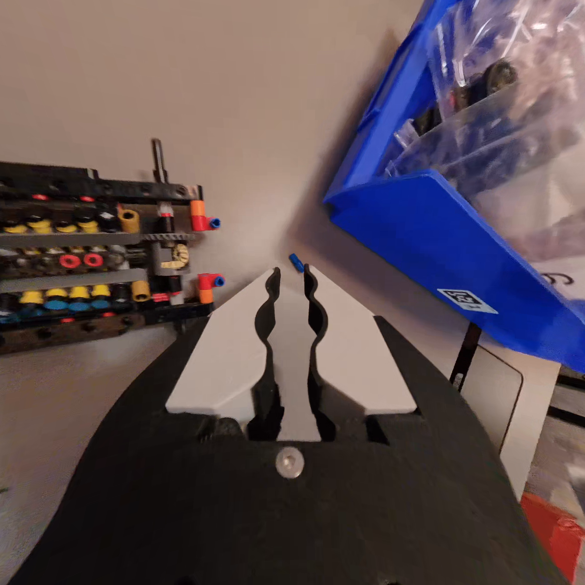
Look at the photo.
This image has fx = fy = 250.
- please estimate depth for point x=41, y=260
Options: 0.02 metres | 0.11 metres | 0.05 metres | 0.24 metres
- 0.11 metres
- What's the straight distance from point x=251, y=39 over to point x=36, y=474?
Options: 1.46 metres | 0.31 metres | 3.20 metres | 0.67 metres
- 0.31 metres
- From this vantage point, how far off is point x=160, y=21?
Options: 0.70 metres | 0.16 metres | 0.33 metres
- 0.16 metres
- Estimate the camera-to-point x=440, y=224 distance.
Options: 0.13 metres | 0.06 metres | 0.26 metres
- 0.13 metres
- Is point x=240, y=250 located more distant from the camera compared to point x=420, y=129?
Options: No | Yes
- No
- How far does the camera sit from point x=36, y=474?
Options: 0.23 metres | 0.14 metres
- 0.14 metres
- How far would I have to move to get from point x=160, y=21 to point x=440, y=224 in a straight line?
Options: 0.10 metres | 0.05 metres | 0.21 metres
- 0.21 metres
